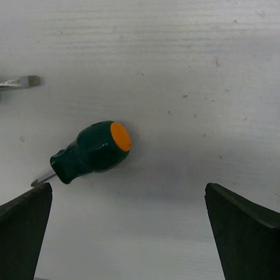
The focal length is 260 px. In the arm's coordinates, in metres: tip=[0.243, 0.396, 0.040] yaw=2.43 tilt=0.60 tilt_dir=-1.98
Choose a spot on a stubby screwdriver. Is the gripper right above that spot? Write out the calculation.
Stubby screwdriver: pixel (93, 151)
Going straight down, the gripper lands at: (141, 165)
Gap right in the image ≈ -0.027 m
Gap up in the image ≈ 0.018 m
Image right, in the arm's axes = (cos(yaw), sin(yaw)) = (cos(2.43), sin(2.43)) = (-0.757, 0.653)
Image up, in the arm's axes = (-sin(yaw), cos(yaw)) = (-0.653, -0.757)
Move = gap right * image right + gap up * image up = -0.027 * (-0.757, 0.653) + 0.018 * (-0.653, -0.757) = (0.009, -0.031) m
Target = tip + move = (0.243, 0.396) + (0.009, -0.031) = (0.252, 0.365) m
Length of the move = sqrt(0.009^2 + (-0.031)^2) = 0.032 m
Lined up (within 0.02 m)? 0.032 >= 0.02, so no
